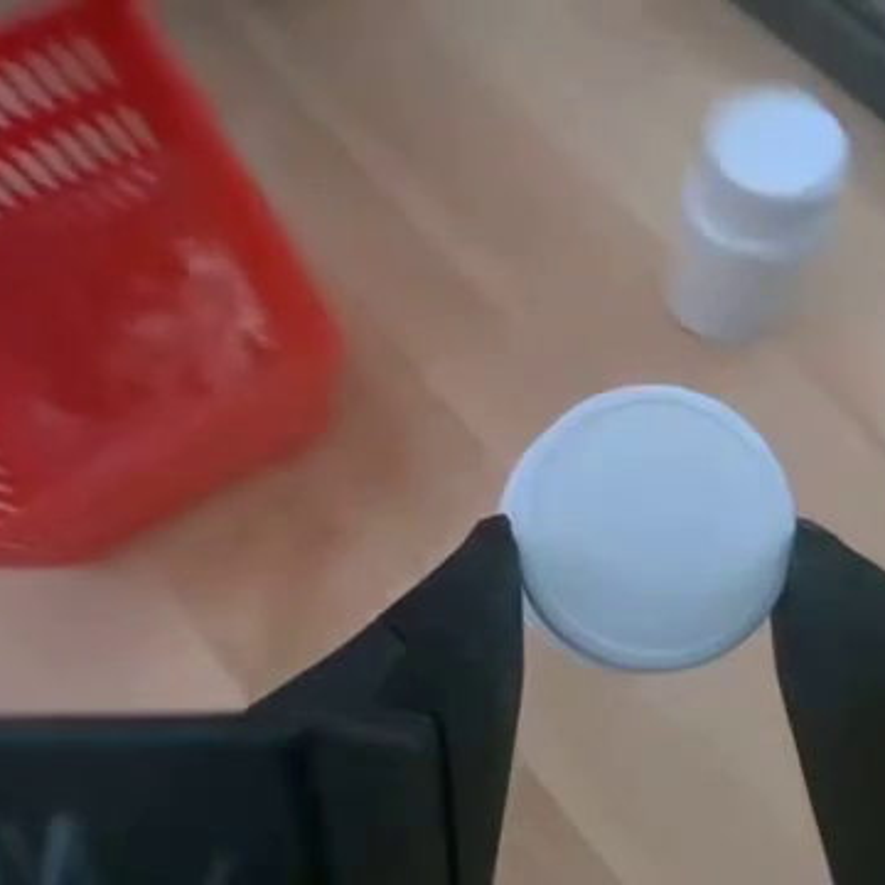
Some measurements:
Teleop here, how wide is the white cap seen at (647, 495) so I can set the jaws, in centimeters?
About 3.3cm.
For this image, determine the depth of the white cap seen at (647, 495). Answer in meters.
I'd estimate 0.096m.
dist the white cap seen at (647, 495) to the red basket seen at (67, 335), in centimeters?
Close to 23.7cm.
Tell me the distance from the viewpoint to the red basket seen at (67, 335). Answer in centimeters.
I'd say 25.6cm.
